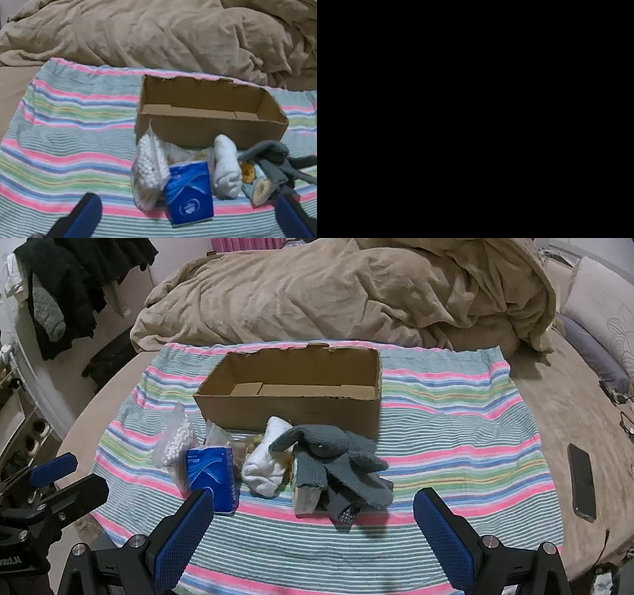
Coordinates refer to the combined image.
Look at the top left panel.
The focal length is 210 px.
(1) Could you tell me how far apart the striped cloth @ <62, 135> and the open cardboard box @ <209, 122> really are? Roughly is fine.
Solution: 24 centimetres
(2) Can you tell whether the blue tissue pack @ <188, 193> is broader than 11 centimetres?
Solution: no
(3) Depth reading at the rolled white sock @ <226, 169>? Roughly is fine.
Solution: Somewhere near 27 centimetres.
